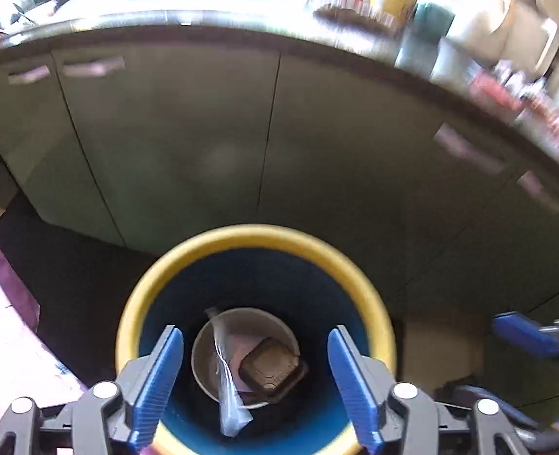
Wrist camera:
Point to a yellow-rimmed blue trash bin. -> [257, 236]
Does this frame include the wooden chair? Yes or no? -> no
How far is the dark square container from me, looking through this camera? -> 31.9 cm
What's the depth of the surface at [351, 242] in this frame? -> 64.3 cm
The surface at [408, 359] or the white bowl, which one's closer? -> the white bowl
